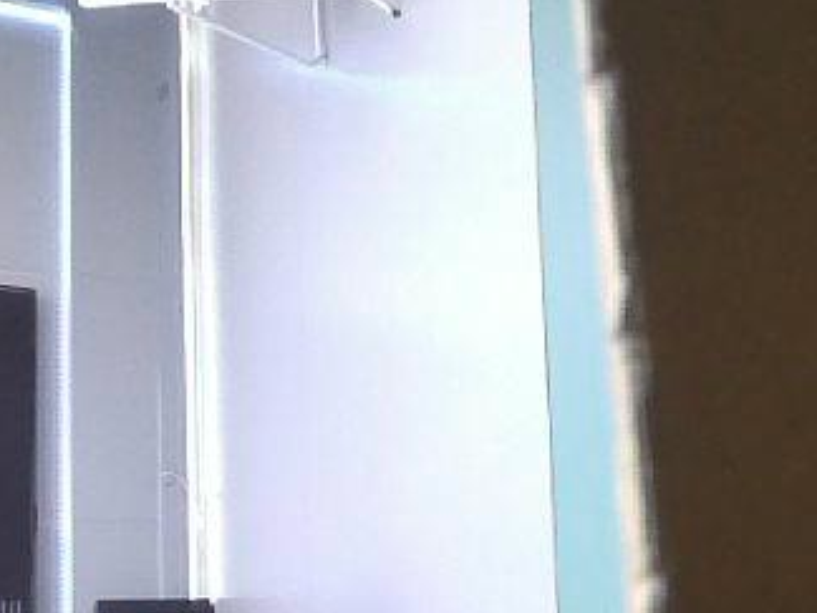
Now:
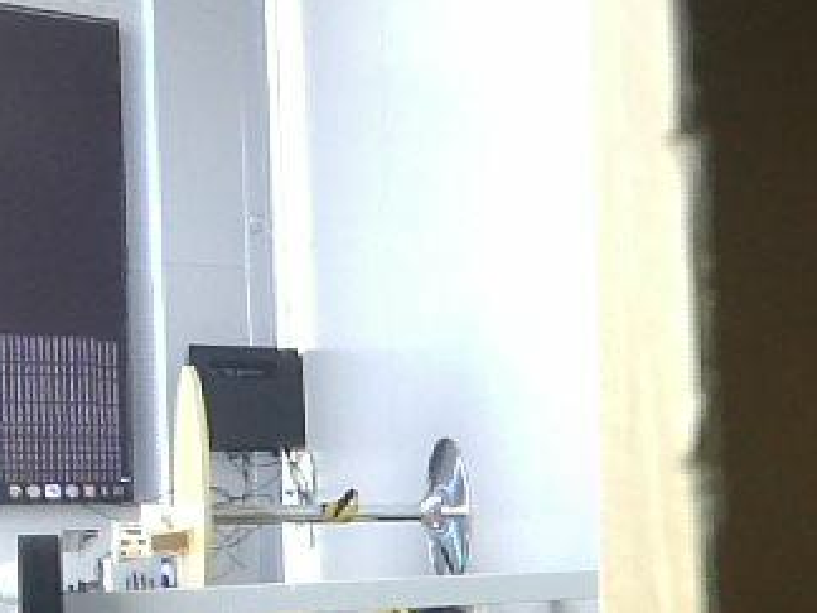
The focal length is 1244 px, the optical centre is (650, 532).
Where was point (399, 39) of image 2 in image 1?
[317, 303]
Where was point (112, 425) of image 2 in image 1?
out of view
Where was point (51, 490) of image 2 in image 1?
out of view
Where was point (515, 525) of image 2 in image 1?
out of view
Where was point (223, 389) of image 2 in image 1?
out of view
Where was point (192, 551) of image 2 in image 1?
out of view
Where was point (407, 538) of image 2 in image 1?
out of view
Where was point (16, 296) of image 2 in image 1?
out of view
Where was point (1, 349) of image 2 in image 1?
out of view
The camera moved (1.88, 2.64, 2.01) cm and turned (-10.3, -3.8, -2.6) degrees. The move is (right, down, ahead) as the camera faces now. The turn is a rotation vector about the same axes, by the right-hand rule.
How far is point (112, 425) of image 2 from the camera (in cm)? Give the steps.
In image 1: out of view, so can't triangulate
Estimated depth: about 566.9 cm
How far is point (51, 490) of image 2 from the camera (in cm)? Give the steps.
In image 1: out of view, so can't triangulate
Estimated depth: about 558.6 cm
